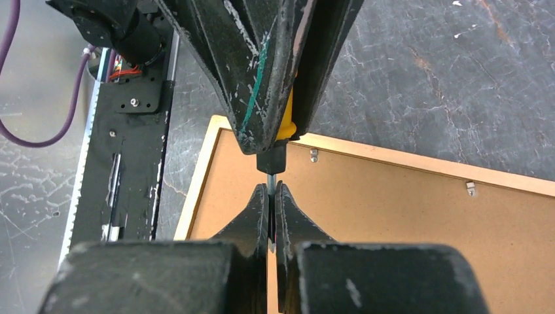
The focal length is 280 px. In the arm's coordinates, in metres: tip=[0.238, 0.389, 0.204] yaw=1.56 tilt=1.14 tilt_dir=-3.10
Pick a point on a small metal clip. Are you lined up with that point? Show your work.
Small metal clip: pixel (313, 150)
Going straight down, the gripper lands at: (295, 211)
Gap right in the image ≈ 0.023 m
Gap up in the image ≈ 0.071 m
Image right, in the arm's axes = (cos(yaw), sin(yaw)) = (cos(1.56), sin(1.56)) = (0.011, 1.000)
Image up, in the arm's axes = (-sin(yaw), cos(yaw)) = (-1.000, 0.011)
Move = gap right × image right + gap up × image up = 0.023 × (0.011, 1.000) + 0.071 × (-1.000, 0.011) = (-0.071, 0.024) m
New position = tip + move = (0.238, 0.389) + (-0.071, 0.024) = (0.167, 0.413) m
Distance to move = √((-0.071)² + 0.024²) = 0.075 m
Lined up (within 0.02 m)? 0.075 ≥ 0.02, so no
